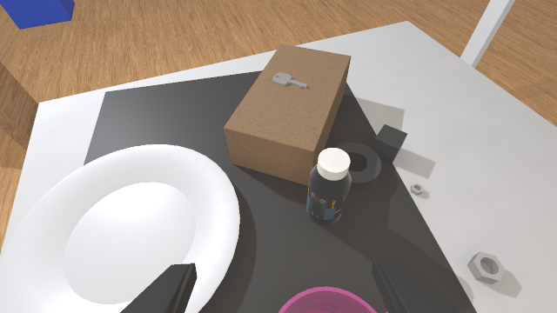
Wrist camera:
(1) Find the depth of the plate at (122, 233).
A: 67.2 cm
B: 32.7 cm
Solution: B
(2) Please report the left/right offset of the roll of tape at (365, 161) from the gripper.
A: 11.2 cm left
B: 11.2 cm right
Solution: B
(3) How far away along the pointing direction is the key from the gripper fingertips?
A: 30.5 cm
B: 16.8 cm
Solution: A
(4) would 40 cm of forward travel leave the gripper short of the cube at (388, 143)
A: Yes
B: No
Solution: B
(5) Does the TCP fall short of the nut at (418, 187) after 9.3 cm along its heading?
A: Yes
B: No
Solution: A
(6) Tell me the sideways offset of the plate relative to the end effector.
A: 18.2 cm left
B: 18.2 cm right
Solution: A
